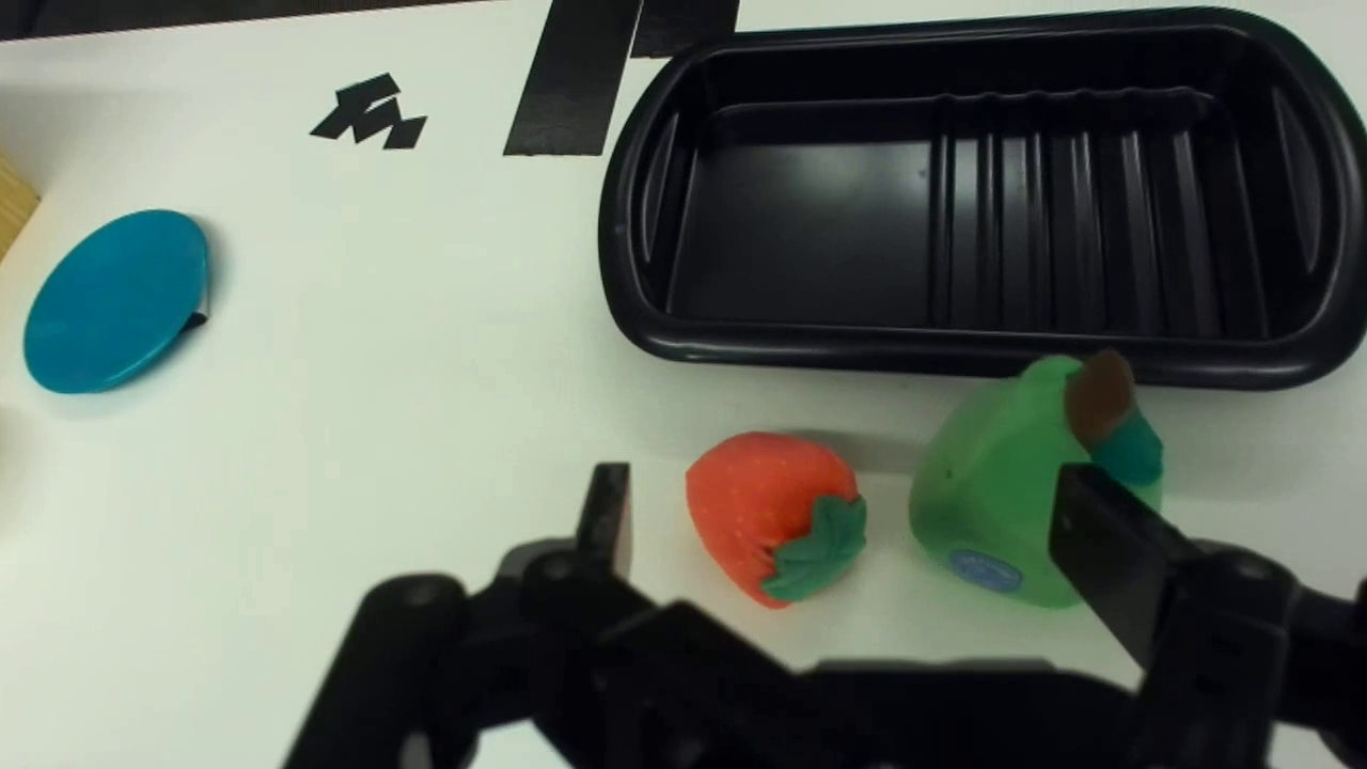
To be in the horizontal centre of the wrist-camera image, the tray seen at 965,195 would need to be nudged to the left.
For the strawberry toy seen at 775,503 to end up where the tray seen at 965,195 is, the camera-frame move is 82 mm right, 106 mm up and 79 mm forward.
